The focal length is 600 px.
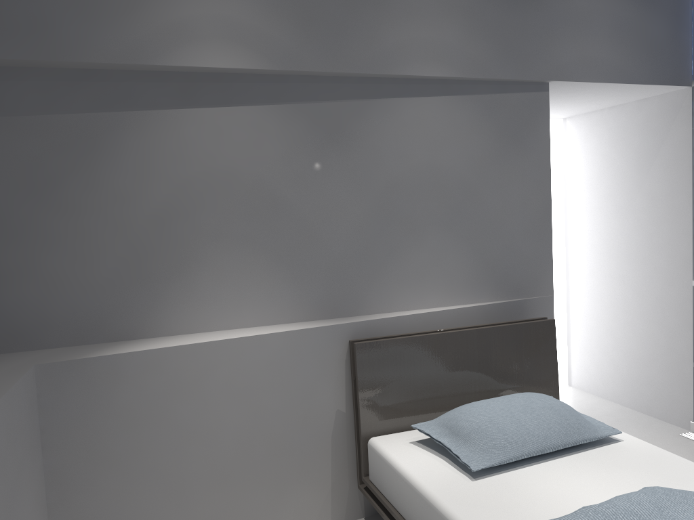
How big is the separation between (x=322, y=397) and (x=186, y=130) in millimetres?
1277

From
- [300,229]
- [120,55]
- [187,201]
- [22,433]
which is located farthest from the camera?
[300,229]

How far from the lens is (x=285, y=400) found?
2536 millimetres

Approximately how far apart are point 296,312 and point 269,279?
0.64 feet

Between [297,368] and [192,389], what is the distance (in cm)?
44

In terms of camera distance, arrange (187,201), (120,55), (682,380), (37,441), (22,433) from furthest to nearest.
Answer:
(682,380), (187,201), (120,55), (37,441), (22,433)

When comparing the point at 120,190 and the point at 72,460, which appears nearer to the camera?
the point at 72,460

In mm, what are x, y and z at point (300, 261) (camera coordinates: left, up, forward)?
(209, -8, 2703)

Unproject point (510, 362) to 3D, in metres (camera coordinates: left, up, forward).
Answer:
(-0.77, -0.48, 2.82)

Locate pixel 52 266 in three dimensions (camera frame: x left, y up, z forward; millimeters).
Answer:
(1164, -25, 2375)

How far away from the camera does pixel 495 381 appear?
9.18ft

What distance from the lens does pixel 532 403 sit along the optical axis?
7.97 feet

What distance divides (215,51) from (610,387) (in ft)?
11.1

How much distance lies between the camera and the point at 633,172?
3825mm

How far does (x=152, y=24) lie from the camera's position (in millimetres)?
2358

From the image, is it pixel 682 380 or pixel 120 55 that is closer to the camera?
pixel 120 55

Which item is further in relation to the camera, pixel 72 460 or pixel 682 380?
pixel 682 380

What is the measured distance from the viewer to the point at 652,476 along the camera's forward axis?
6.80 feet

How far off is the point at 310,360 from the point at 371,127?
1.10 meters

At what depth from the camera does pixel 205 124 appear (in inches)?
99.8

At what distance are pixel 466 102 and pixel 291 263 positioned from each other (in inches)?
46.0

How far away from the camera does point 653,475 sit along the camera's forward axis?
2.08 m

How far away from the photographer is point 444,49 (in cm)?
282
